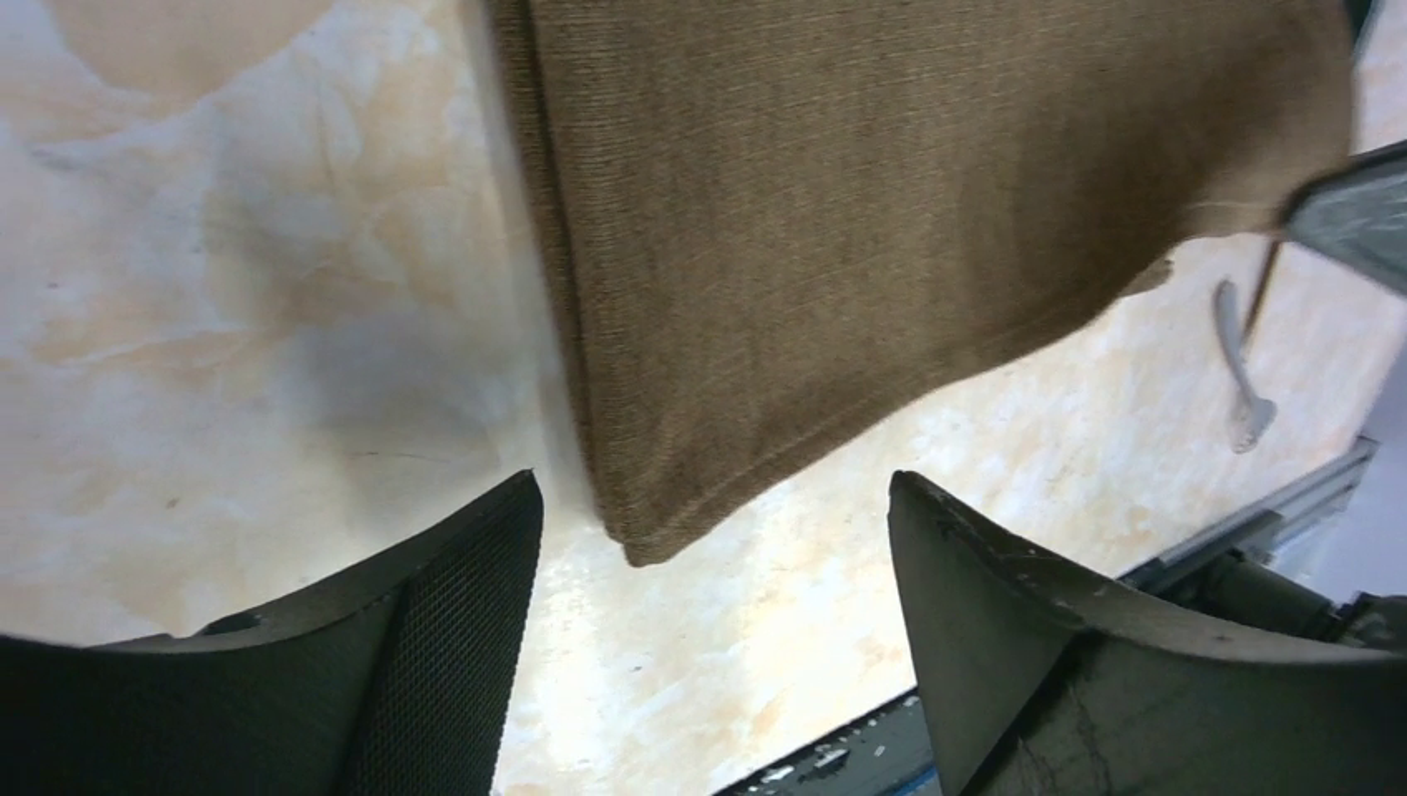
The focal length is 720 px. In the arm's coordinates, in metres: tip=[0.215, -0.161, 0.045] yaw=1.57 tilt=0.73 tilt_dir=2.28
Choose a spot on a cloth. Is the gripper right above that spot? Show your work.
Cloth: at (861, 186)
Spot straight below the gripper: (658, 446)
Error right in the picture ≈ 0.062 m
Error up in the picture ≈ 0.054 m
Picture right, in the arm's axes = (cos(yaw), sin(yaw)) = (cos(1.57), sin(1.57)) = (0.001, 1.000)
Picture up, in the arm's axes = (-sin(yaw), cos(yaw)) = (-1.000, 0.001)
Move = error right * picture right + error up * picture up = 0.062 * (0.001, 1.000) + 0.054 * (-1.000, 0.001) = (-0.054, 0.062) m
Target = tip + move = (0.215, -0.161) + (-0.054, 0.062) = (0.161, -0.099) m
Length of the move = sqrt((-0.054)^2 + 0.062^2) = 0.082 m
Lined up (within 0.02 m)? 0.082 >= 0.02, so no
